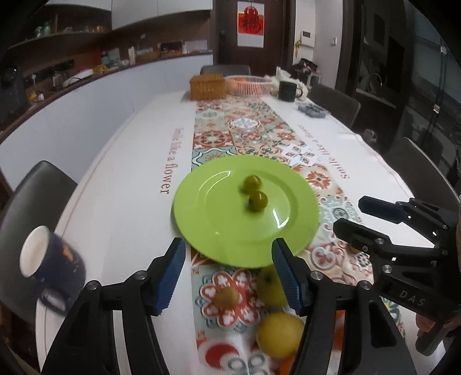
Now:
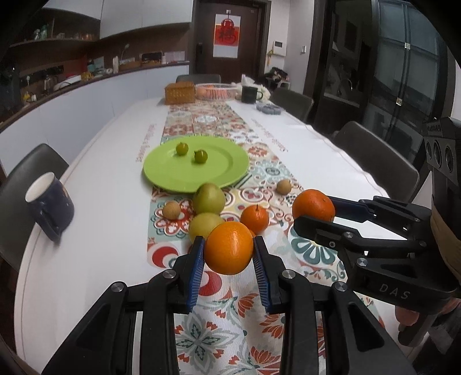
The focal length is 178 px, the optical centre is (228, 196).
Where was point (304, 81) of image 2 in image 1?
[335, 75]
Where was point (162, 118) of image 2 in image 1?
[190, 119]
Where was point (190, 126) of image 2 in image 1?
[227, 133]
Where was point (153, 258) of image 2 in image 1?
[206, 357]
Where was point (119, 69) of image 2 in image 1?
[136, 60]
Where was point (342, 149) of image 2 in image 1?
[397, 172]
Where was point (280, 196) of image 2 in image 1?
[352, 257]
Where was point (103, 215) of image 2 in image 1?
hidden
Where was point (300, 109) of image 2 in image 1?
[344, 112]
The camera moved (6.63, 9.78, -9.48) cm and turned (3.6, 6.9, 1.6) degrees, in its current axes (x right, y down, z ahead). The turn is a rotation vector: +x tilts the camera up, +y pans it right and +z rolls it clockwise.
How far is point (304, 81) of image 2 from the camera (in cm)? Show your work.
Same point in image 1: (335, 75)
Lens distortion: too large to triangulate
Depth by eye: about 156.6 cm
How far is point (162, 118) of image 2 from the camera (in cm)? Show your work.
Same point in image 1: (190, 119)
Lens distortion: too large to triangulate
Depth by eye: about 62.2 cm
